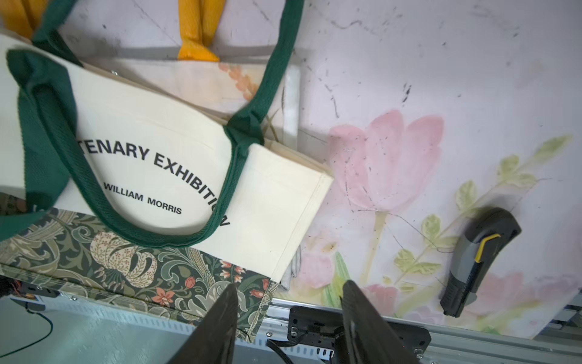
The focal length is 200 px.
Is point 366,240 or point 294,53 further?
point 366,240

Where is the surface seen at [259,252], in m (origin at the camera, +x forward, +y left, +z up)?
(0.222, 0.032, -0.076)

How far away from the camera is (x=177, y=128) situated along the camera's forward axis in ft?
0.602

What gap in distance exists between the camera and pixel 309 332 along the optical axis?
30.1 centimetres

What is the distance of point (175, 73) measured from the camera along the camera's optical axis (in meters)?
0.174

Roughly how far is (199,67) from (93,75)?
8.9 centimetres

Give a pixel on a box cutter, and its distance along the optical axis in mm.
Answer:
[475,255], 205 mm

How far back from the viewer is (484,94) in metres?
0.164

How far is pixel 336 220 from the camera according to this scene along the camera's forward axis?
0.760 feet

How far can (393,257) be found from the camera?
0.244 m

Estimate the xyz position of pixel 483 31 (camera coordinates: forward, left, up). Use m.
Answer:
(0.148, -0.143, 0.099)

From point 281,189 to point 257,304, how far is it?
157 millimetres

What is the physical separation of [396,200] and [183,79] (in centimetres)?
22.9

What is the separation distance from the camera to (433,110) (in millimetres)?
173

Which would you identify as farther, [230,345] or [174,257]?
[174,257]

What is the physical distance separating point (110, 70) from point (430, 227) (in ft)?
1.138

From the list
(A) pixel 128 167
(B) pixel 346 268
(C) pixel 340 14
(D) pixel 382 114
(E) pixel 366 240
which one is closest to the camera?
(C) pixel 340 14

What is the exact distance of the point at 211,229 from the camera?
205 mm
